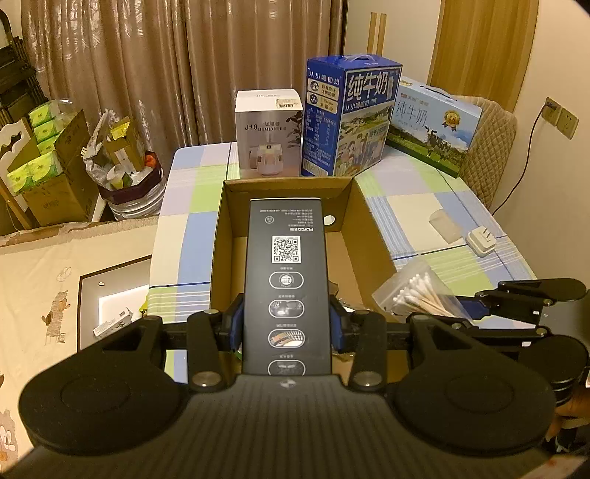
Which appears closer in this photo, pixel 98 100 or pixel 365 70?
pixel 365 70

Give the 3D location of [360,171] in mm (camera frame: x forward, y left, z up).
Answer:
(657, -179, 153)

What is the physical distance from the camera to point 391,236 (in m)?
0.52

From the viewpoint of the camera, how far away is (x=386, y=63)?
1.594ft

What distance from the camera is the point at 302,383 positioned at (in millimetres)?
59

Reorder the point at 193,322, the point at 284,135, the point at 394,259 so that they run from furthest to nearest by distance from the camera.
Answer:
the point at 284,135
the point at 394,259
the point at 193,322

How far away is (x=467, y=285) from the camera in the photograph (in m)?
0.44

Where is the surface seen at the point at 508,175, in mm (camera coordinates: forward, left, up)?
(890, -957, 251)

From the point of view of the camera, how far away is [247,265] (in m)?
0.14

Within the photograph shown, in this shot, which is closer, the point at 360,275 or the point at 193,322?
the point at 193,322

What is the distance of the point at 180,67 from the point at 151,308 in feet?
4.33

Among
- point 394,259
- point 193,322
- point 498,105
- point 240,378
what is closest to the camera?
point 240,378

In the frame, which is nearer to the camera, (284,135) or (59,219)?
(284,135)

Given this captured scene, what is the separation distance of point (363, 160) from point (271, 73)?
104.1 cm

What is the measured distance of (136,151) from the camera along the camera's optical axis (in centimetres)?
98.0

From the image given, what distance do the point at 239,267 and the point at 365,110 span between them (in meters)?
0.40

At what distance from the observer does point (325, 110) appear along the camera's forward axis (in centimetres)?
48.9

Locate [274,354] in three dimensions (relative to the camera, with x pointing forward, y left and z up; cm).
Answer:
(11.6, 0.6, -5.5)

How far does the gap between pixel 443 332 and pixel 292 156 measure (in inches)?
21.23

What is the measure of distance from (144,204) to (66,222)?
376 millimetres

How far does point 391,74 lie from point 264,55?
106.3cm

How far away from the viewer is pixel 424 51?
65.8 centimetres

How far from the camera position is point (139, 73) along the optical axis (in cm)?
117.4
